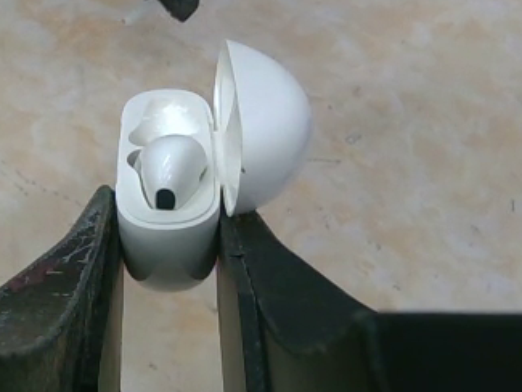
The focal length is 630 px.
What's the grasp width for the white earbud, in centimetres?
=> roughly 1.3 centimetres
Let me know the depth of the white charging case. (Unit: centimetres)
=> roughly 11.6 centimetres
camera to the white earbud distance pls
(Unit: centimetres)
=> roughly 12.0 centimetres
